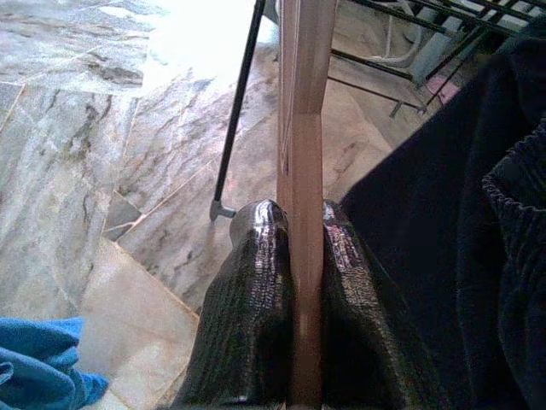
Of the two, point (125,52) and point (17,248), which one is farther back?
That would be point (125,52).
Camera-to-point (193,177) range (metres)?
0.923 metres or so.
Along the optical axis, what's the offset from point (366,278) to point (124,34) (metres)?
That's about 1.076 metres.
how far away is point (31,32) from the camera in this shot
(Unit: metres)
1.064 metres.
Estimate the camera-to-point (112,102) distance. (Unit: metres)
I'd estimate 0.992 metres.
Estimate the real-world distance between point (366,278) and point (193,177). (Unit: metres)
~0.895 metres
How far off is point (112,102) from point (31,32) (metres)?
I'd say 0.378 metres.
